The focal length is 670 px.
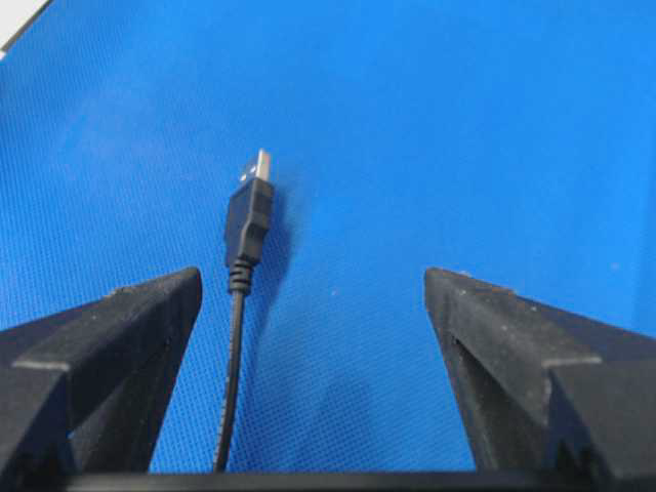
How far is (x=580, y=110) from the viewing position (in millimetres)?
236

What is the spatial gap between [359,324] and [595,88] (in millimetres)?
131

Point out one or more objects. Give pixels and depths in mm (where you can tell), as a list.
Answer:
- dark USB-style plug (249, 210): 188 mm
- thin black cable (233, 349)

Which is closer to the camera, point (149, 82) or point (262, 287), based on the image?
point (262, 287)

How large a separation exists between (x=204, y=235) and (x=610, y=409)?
148 millimetres

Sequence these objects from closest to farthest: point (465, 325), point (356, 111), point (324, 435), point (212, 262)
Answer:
point (465, 325) < point (324, 435) < point (212, 262) < point (356, 111)

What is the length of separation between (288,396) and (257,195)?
0.057 meters

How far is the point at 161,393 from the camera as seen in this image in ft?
0.418

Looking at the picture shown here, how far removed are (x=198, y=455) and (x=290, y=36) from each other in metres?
0.159

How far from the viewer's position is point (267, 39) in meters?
0.253

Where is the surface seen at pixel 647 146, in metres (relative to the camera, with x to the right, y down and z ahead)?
(0.111, -0.038, 0.229)

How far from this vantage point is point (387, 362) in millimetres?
184

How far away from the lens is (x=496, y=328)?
0.111 metres

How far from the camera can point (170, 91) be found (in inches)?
9.38

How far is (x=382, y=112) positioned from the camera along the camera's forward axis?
0.762 ft

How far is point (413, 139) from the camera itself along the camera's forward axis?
0.226m

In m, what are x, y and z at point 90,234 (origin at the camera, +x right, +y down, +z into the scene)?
(-0.072, -0.007, 0.206)
